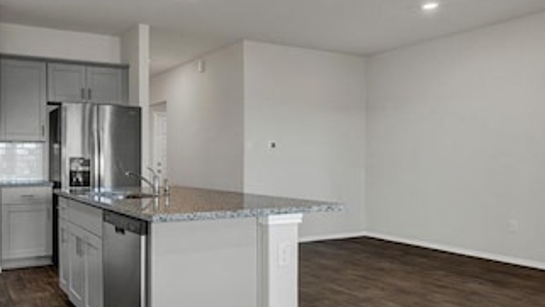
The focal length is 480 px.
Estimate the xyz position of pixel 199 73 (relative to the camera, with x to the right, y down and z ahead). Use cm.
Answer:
(-116, -123, 735)

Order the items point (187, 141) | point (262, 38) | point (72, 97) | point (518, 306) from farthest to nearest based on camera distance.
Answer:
point (187, 141) > point (262, 38) > point (72, 97) > point (518, 306)

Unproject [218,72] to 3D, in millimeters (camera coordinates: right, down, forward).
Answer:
(-822, -1169, 6903)

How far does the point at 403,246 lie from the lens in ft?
22.0

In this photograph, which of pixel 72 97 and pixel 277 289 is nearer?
pixel 277 289

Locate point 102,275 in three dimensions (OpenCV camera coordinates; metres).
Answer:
(-0.98, 0.71, 2.61)

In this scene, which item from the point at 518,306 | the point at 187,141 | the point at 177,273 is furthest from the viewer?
the point at 187,141

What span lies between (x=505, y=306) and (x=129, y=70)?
4388mm

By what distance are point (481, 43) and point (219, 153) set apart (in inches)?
136

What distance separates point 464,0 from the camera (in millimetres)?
5090

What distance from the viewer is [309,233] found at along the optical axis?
682 cm

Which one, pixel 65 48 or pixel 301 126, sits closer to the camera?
pixel 65 48

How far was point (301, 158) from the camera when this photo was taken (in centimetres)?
685

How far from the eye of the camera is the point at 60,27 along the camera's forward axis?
5361 mm

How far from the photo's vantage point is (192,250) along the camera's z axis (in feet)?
7.29

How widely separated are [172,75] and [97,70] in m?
2.80

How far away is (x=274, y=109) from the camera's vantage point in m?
6.60

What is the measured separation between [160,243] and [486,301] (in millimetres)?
3160

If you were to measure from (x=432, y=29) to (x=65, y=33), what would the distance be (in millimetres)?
4383

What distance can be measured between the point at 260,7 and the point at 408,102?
2.85m

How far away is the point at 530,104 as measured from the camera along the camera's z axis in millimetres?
5687

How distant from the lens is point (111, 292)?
2.48m

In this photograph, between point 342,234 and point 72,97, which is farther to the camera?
point 342,234
